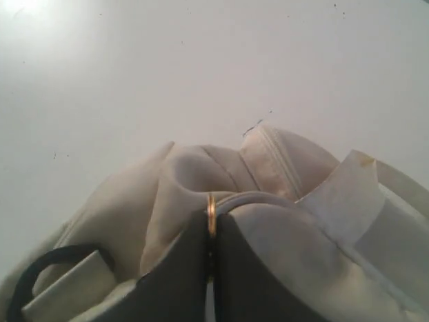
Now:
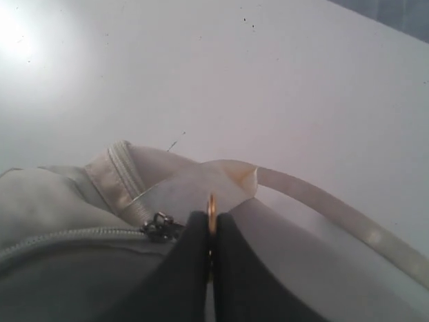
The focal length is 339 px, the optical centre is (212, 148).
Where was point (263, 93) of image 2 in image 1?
[354, 82]
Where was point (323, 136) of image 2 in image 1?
[416, 132]
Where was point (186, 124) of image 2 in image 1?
[273, 102]
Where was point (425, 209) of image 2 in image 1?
out of view
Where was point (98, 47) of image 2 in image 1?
[177, 10]
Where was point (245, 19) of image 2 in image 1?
[336, 5]
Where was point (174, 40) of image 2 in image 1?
[260, 15]
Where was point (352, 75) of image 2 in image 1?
out of view
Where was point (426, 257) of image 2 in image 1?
out of view
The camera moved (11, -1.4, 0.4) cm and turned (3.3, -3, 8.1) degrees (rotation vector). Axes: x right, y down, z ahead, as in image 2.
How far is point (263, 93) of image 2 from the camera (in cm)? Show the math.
In image 1: (354, 82)
Lens distortion: small
Without the rotation = (354, 82) rotated by (-3.3, 3, -8.1) degrees = (364, 80)
Shift in x = 364 - 263 = 101 px
Pixels from centre = 364 - 212 = 152 px
Depth = (focal length × move right - pixels from centre × move ahead) / shift = (339 × 11 - 152 × 0.4) / 101 = (3729 - 60.8) / 101 = 3668.2 / 101 = 36.3 cm
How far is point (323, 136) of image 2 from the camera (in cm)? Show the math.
In image 1: (416, 132)
Lens distortion: small
Without the rotation = (416, 132) rotated by (-3.3, 3, -8.1) degrees = (437, 121)
Shift in x = 437 - 323 = 114 px
Pixels from centre = 437 - 212 = 225 px
Depth = (focal length × move right - pixels from centre × move ahead) / shift = (339 × 11 - 225 × 0.4) / 114 = (3729 - 90) / 114 = 3639 / 114 = 31.9 cm
